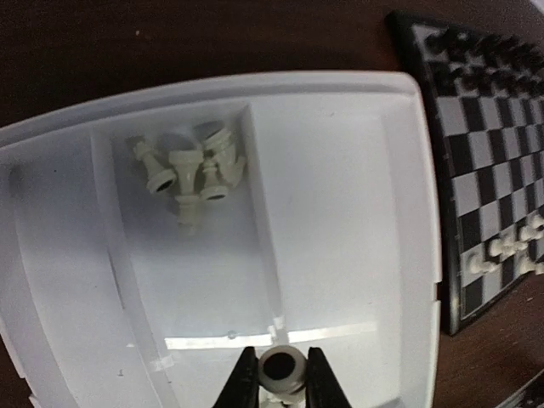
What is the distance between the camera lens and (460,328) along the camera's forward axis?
8.30 inches

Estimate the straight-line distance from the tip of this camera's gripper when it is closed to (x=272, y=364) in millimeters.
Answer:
13

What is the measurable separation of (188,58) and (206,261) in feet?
0.415

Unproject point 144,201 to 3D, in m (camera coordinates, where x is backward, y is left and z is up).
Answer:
(-0.151, 0.078, 0.006)

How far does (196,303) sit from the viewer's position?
162 mm

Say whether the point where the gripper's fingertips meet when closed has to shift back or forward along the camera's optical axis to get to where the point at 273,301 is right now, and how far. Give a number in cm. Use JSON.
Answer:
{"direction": "forward", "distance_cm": 8.1}

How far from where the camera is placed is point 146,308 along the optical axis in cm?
15.3

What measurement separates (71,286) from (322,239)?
0.535 ft

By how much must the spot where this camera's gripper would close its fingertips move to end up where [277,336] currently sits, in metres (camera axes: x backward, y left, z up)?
(-0.083, 0.003, -0.028)

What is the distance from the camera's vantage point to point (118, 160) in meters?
0.144

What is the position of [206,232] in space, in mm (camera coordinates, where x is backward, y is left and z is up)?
(-161, 43, -12)

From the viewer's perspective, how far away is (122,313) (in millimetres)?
149

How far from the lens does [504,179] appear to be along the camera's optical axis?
0.714 ft

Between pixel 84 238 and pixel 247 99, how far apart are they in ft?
0.402

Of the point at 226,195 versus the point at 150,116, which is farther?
the point at 226,195

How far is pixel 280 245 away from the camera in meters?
0.174

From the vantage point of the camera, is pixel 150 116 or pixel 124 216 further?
pixel 124 216

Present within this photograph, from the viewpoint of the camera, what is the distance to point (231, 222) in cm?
16.5

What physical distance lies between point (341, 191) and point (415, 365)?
15.1 centimetres

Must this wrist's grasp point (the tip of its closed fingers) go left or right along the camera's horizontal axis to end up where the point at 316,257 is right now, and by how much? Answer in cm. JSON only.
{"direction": "right", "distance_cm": 2.2}

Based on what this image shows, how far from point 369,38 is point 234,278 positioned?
0.202m

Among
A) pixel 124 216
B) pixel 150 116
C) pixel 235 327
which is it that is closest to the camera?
pixel 150 116

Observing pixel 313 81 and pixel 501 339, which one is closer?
pixel 313 81

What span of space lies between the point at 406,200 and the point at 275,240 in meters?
0.092

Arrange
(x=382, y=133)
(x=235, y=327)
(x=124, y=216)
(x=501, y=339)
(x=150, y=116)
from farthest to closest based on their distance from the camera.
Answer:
(x=501, y=339)
(x=382, y=133)
(x=235, y=327)
(x=124, y=216)
(x=150, y=116)

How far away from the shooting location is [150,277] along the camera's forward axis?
0.504 feet

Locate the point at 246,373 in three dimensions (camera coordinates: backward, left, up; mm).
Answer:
(-74, 10, -47)
